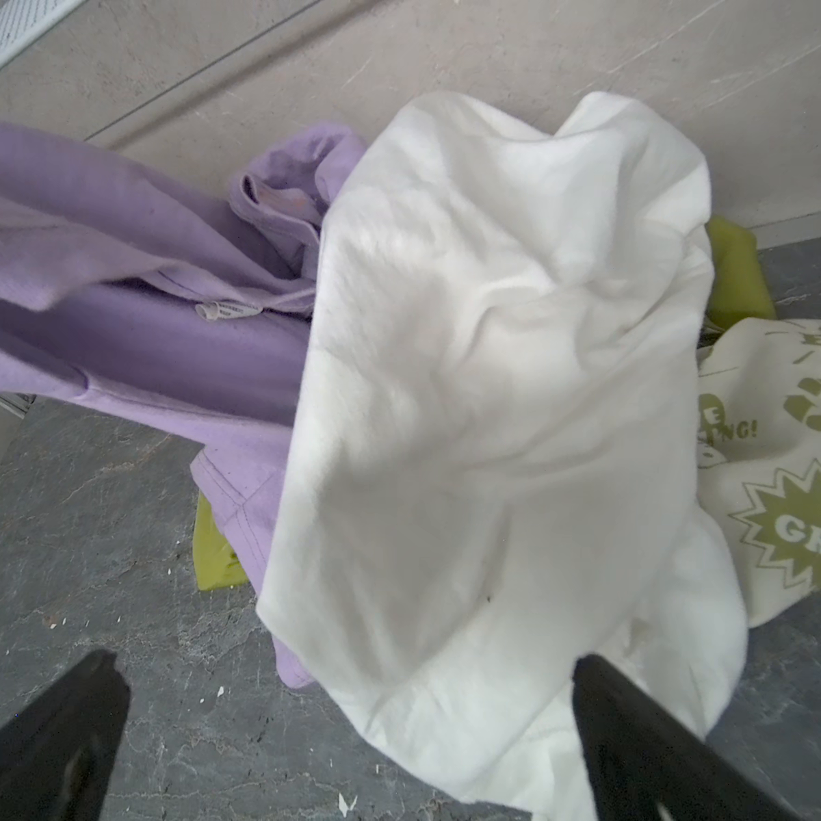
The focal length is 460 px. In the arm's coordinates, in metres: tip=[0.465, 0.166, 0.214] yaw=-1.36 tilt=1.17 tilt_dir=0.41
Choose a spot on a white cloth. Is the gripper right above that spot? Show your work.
White cloth: pixel (509, 261)
Where the gripper would land: (507, 741)
Offset right in the image ~ 0.060 m
Offset up in the image ~ 0.157 m
Image right, in the arm's axes = (cos(yaw), sin(yaw)) = (cos(-1.36), sin(-1.36)) = (0.209, -0.978)
Image up, in the arm's axes = (-sin(yaw), cos(yaw)) = (0.978, 0.209)
Move = offset right * image right + offset up * image up = 0.060 * (0.209, -0.978) + 0.157 * (0.978, 0.209) = (0.166, -0.026) m
Goal = tip + move = (0.465, 0.166) + (0.166, -0.026) = (0.631, 0.140) m
Distance to move = sqrt(0.166**2 + (-0.026)**2) = 0.168 m
Lined up (within 0.02 m)? 0.168 >= 0.02, so no
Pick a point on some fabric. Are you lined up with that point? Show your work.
Fabric: pixel (796, 406)
Where the gripper would land: (507, 741)
Offset right in the image ~ 0.156 m
Offset up in the image ~ 0.103 m
Image right, in the arm's axes = (cos(yaw), sin(yaw)) = (cos(-1.36), sin(-1.36)) = (0.209, -0.978)
Image up, in the arm's axes = (-sin(yaw), cos(yaw)) = (0.978, 0.209)
Move = offset right * image right + offset up * image up = 0.156 * (0.209, -0.978) + 0.103 * (0.978, 0.209) = (0.133, -0.131) m
Goal = tip + move = (0.465, 0.166) + (0.133, -0.131) = (0.598, 0.035) m
Distance to move = sqrt(0.133**2 + (-0.131)**2) = 0.187 m
Lined up (within 0.02 m)? 0.187 >= 0.02, so no
